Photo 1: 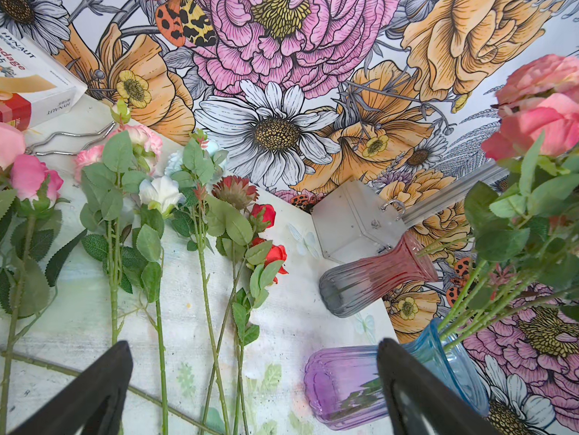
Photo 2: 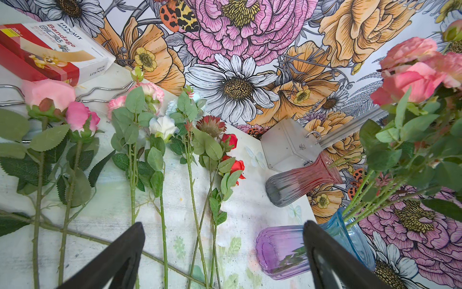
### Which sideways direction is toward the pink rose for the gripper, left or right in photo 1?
Right.

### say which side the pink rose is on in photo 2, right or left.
Right.

